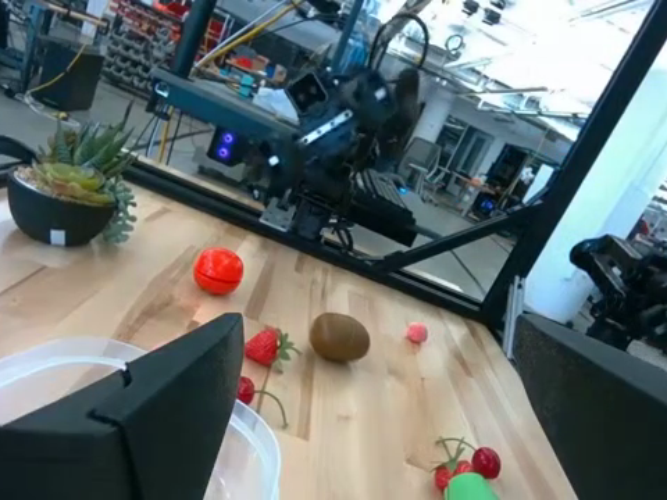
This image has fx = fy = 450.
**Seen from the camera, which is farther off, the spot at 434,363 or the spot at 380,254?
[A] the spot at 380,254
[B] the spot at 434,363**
A

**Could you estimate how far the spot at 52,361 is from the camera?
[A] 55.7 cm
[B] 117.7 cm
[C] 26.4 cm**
C

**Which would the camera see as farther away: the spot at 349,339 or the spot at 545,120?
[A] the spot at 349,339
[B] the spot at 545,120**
B

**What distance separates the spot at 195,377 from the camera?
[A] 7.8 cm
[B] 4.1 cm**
A

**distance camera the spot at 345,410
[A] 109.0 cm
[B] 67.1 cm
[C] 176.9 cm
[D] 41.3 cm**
D

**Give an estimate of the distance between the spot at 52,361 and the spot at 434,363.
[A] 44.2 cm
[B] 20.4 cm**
A

